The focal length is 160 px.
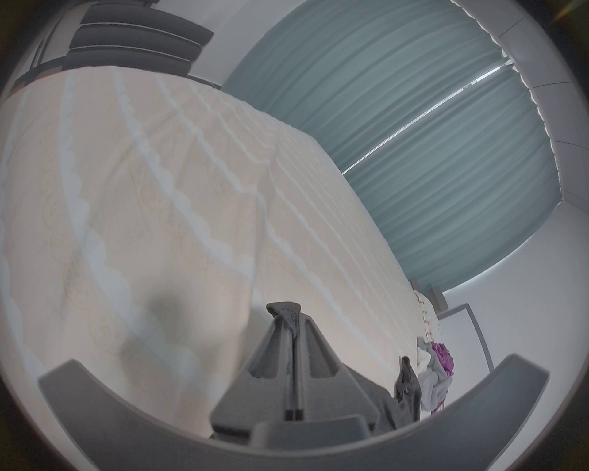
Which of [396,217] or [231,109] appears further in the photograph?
[396,217]

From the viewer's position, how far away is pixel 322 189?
44.0cm

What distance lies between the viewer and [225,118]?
23.6 cm

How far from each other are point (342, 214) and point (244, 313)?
16.65 inches

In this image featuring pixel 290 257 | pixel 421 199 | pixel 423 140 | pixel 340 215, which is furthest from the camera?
pixel 421 199

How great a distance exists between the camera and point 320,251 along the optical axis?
0.792 feet

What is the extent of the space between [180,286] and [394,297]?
627mm

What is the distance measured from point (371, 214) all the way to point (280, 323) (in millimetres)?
1440

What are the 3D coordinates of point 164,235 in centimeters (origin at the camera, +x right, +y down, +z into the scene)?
(-9.1, 0.0, 9.2)

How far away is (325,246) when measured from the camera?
26.4 centimetres

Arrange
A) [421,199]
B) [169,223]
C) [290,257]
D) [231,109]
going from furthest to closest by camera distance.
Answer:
1. [421,199]
2. [231,109]
3. [290,257]
4. [169,223]

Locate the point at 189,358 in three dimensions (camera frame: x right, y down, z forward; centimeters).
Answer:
(-6.1, 7.1, 6.6)

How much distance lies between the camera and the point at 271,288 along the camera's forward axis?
13.9 cm

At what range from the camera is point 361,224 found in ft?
2.037

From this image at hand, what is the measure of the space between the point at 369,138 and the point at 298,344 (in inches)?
56.89

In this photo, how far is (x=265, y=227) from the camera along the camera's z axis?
174mm

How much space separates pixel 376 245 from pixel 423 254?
1.092m

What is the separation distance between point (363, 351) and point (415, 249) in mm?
1528

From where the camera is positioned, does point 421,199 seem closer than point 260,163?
No

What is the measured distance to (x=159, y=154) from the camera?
112 mm

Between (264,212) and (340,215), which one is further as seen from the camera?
(340,215)

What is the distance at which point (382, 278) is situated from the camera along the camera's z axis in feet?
1.533

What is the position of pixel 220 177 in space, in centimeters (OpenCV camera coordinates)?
(-8.2, -6.5, 16.1)
